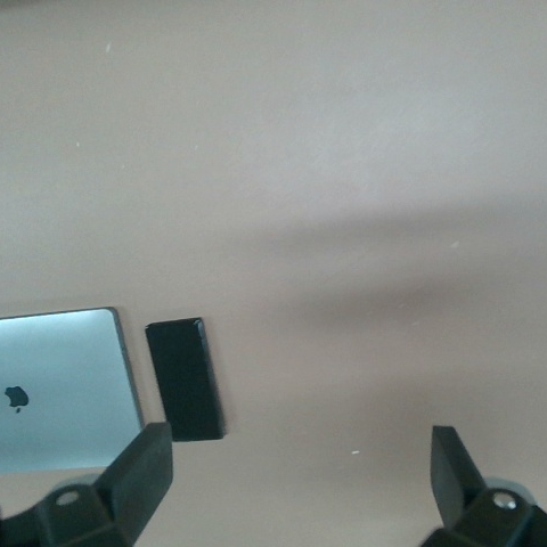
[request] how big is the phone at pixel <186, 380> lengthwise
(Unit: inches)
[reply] Somewhere around 6.3 in.
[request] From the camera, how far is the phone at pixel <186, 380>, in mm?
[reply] Somewhere near 543 mm.
